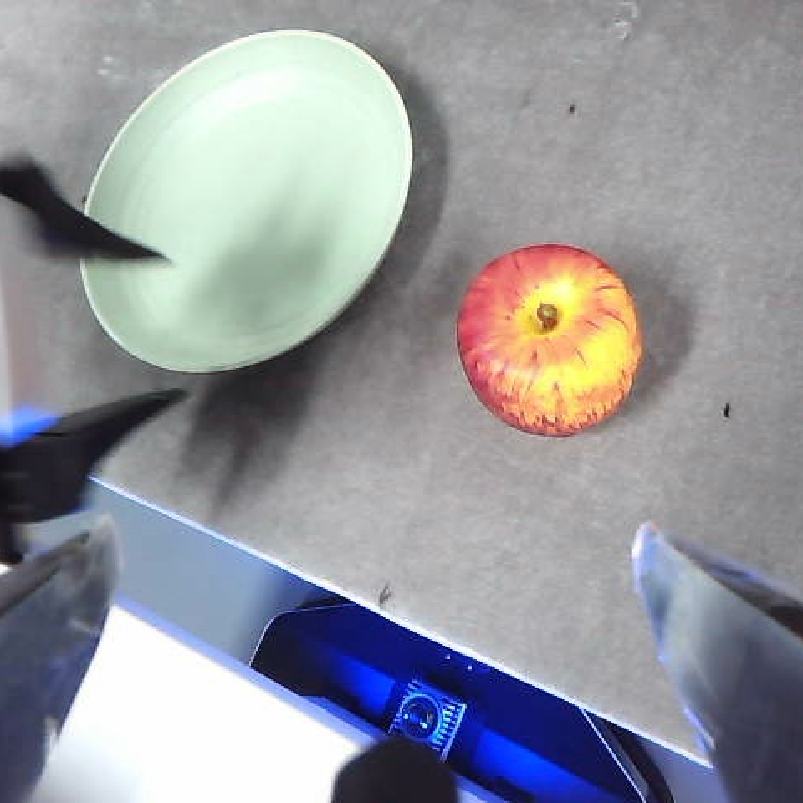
If you stood in front of the camera looking at it, would the apple be on your right? Return JSON.
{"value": "no"}
If the robot shifts sideways to the camera's right, does it go toward or away from the apple? Return JSON.
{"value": "toward"}
